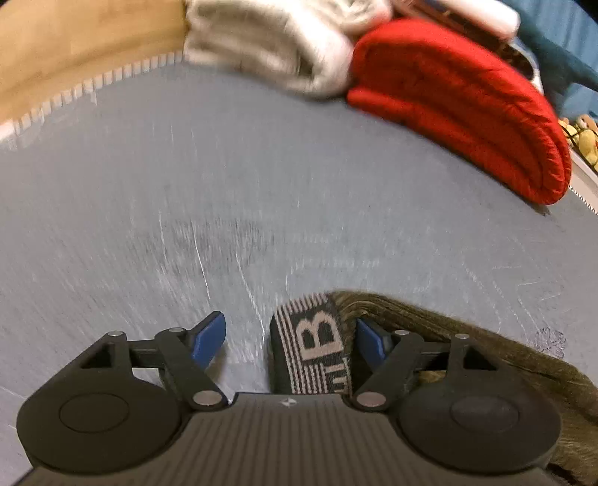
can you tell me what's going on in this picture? a black gripper with blue fingertips is over a scuffed grey surface, next to a brownish piece of fabric with a dark lettered band, with folded red and cream textiles further back.
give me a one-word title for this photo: textiles
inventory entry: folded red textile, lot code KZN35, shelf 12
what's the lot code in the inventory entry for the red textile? the lot code is KZN35.
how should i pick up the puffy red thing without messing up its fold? support it from underneath with both hands and keep the layers together as you lift.
What's the distance from my viewpoint to the cream blanket at (269, 52)? around 22.8 in
